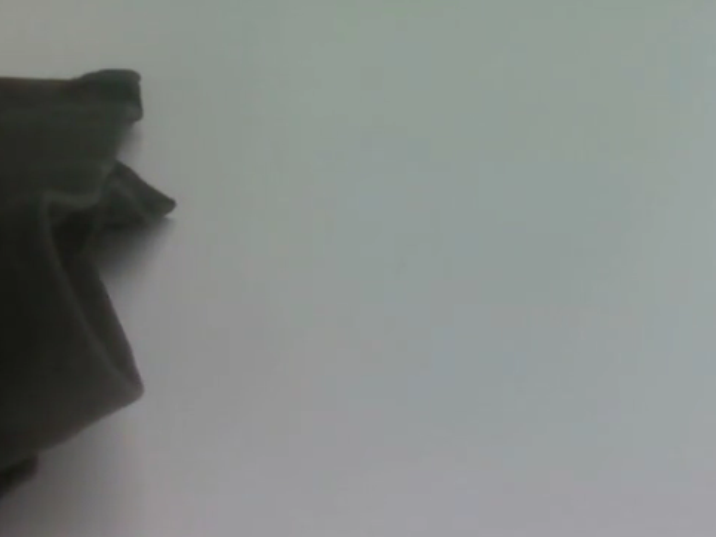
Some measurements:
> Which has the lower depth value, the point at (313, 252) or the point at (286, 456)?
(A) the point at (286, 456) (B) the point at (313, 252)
(A) the point at (286, 456)
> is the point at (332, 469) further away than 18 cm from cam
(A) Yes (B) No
(A) Yes
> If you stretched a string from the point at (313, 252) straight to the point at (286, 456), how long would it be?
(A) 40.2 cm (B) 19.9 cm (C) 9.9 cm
(C) 9.9 cm
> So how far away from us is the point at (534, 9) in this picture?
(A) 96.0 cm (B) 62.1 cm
(B) 62.1 cm
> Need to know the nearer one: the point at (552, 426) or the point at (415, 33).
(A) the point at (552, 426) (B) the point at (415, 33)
(A) the point at (552, 426)
